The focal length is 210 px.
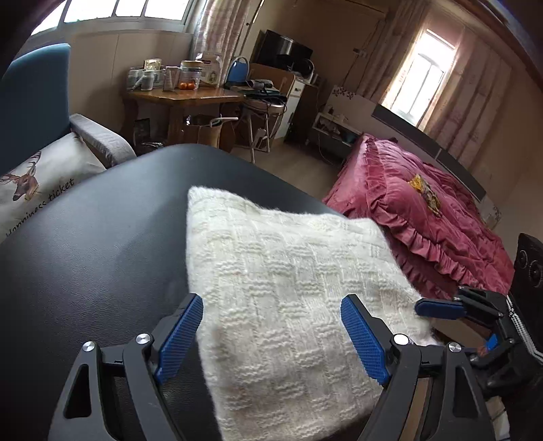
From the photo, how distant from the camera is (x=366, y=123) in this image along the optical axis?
2.02 m

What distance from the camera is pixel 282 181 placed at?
42.5 centimetres

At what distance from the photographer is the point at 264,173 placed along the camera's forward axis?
431 mm

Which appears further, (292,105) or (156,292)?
(292,105)

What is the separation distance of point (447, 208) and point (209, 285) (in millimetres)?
1184

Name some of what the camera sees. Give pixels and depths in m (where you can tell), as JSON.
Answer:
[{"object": "round black worktop", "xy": [85, 244]}, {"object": "deer cushion", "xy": [37, 180]}, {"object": "pink bed", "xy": [424, 217], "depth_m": 0.633}, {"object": "sofa", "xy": [98, 139]}, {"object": "wooden table", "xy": [190, 97], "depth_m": 0.700}]

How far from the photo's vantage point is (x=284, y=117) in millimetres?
1741

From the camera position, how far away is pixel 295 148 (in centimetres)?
213.9

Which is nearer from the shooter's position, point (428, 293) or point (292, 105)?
point (428, 293)

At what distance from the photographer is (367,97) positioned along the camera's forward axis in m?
1.87

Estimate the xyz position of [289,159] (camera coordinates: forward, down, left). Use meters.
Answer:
(1.861, -0.731, -0.172)

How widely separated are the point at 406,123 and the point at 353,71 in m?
0.90

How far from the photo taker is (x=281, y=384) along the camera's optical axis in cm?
11.8

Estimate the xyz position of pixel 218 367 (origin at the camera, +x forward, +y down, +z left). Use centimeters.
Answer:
(12.0, 9.0, 3.6)

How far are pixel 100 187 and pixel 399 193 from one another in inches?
33.93

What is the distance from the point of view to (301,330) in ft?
0.47

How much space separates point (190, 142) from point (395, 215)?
37.56 inches

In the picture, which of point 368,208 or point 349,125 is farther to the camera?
point 349,125
